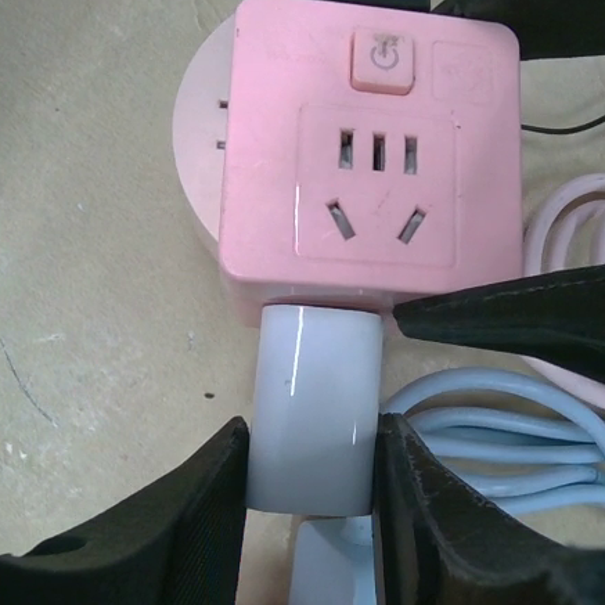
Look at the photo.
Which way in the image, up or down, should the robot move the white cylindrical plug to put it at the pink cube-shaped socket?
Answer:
up
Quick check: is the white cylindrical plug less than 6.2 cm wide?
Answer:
Yes
